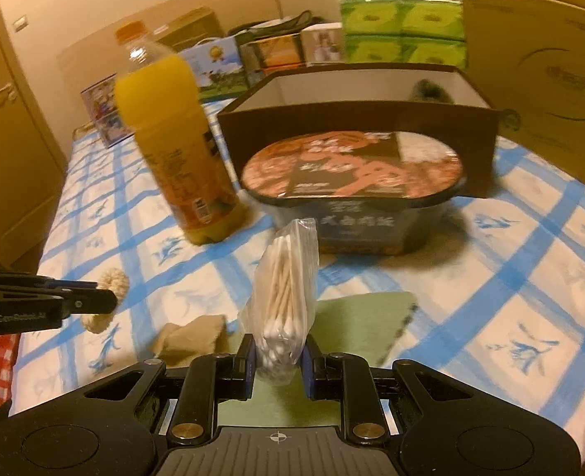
Input: Which is further off, the brown box at (361,118) or the point at (525,356)? Answer in a sentence.
Output: The more distant is the brown box at (361,118).
Input: camera to the juice bottle at (177,155) distance pls
Tell me briefly.
Output: Estimated at 29.5 cm.
Input: What's the length of the vector from the juice bottle at (177,155) to the brown box at (361,118)? Tell me briefly.
Output: About 20.0 cm apart.
Input: Which sits in front relative to the camera, the point at (24,324) or the point at (497,155)? Answer in a sentence.
Output: The point at (24,324) is in front.
Input: What is the depth value of the point at (408,276)? Answer in a sentence.
Output: The depth is 27.1 cm.
Input: Tell me the distance between the camera and the point at (442,171). Answer in a sentence.
Output: It's 24.3 cm away.
Input: What is the depth value of the point at (129,51)? Answer in a sentence.
Output: It's about 24.1 cm away.
Input: Give an estimate of the distance between the point at (450,284) and the point at (408,276). Answer in a sentence.
Output: It's about 4.1 cm.
